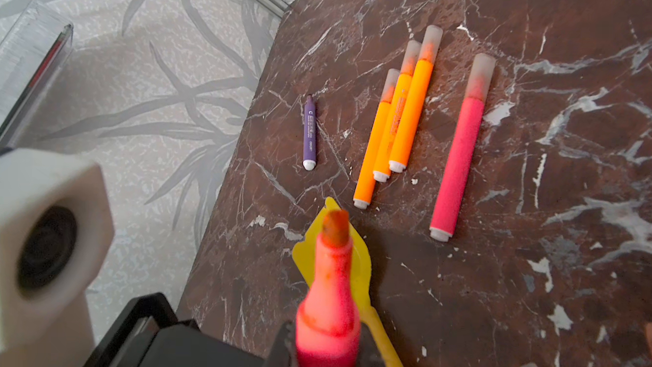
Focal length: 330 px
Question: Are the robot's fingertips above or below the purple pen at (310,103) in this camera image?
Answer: Below

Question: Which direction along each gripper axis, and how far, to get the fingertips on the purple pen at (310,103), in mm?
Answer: 8mm left / 68mm down / 375mm forward

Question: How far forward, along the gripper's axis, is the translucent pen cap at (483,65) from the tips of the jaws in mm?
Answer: Roughly 183mm

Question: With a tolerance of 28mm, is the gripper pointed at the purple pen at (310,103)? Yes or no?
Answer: No

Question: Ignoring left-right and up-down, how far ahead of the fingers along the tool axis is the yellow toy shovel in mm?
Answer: Roughly 182mm

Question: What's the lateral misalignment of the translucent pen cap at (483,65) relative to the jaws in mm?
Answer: 126mm right

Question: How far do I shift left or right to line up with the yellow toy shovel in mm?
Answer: 12mm left

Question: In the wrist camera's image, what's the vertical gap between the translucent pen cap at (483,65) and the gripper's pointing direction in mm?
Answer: 28mm up

